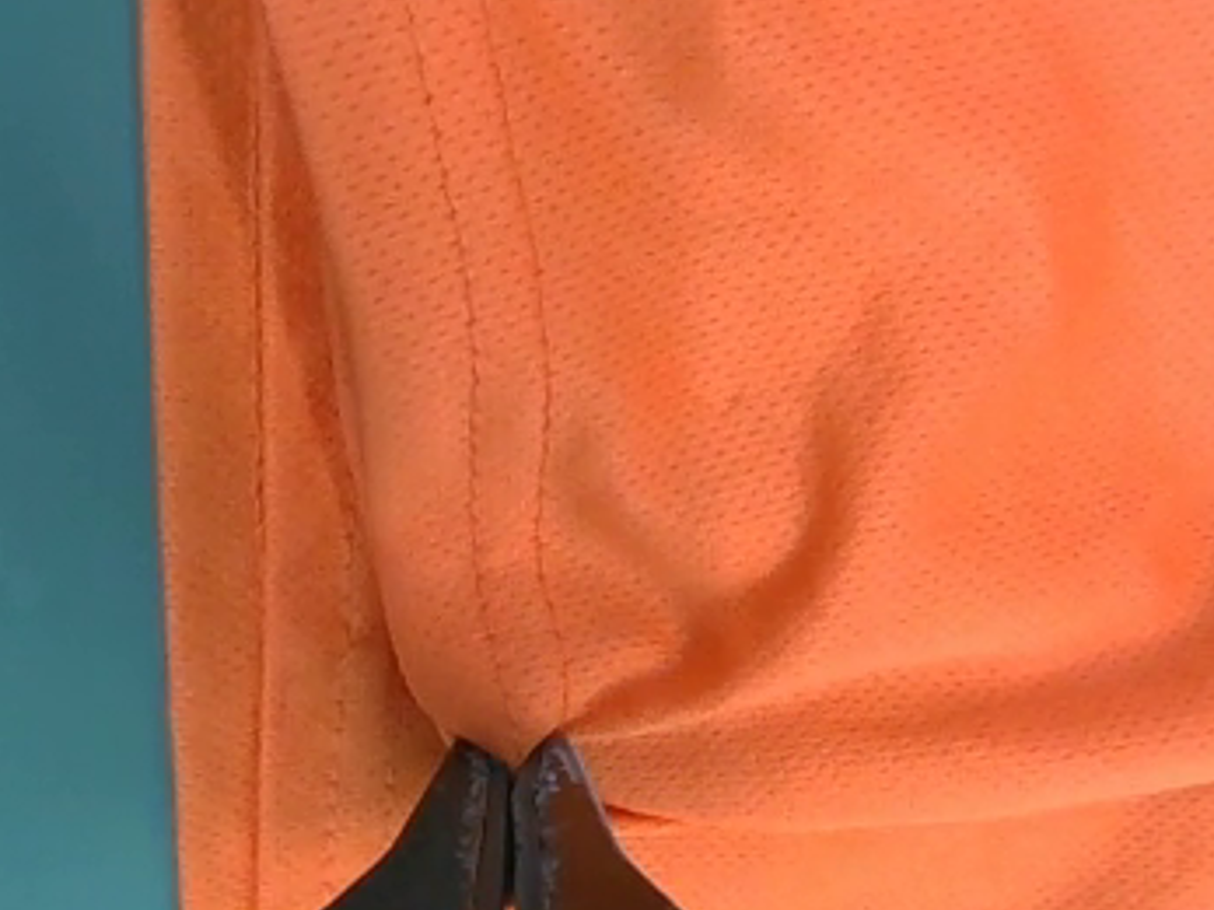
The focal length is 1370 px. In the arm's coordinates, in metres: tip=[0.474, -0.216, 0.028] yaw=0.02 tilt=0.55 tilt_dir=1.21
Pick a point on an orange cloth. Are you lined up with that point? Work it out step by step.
Orange cloth: pixel (893, 299)
Spot straight below the gripper: (504, 757)
Error right in the picture ≈ 0.040 m
Error up in the picture ≈ 0.050 m
Picture right, in the arm's axes = (cos(yaw), sin(yaw)) = (cos(0.02), sin(0.02)) = (1.000, 0.020)
Picture up, in the arm's axes = (-sin(yaw), cos(yaw)) = (-0.020, 1.000)
Move = error right * picture right + error up * picture up = 0.040 * (1.000, 0.020) + 0.050 * (-0.020, 1.000) = (0.039, 0.051) m
New position = tip + move = (0.474, -0.216) + (0.039, 0.051) = (0.513, -0.165) m
Distance to move = sqrt(0.039^2 + 0.051^2) = 0.064 m
Lined up (within 0.02 m)? 0.064 >= 0.02, so no
